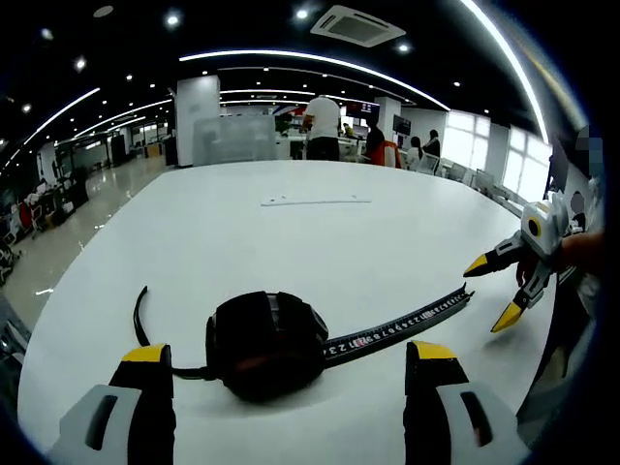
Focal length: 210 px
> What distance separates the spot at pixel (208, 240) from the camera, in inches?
Looking through the camera, the spot at pixel (208, 240) is about 13.1 in away.
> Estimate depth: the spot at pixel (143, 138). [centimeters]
The estimated depth of the spot at pixel (143, 138) from the camera is 417.6 cm.
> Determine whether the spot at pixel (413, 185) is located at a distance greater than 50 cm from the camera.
Yes
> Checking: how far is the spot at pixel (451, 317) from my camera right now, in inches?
From the viewpoint of this photo, the spot at pixel (451, 317) is 8.1 in away.
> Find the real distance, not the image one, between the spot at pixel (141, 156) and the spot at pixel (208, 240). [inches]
From the spot at pixel (141, 156) to the spot at pixel (208, 240) it is 246.9 in.
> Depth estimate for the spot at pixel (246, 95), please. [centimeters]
In this image, the depth of the spot at pixel (246, 95) is roughly 498.7 cm.
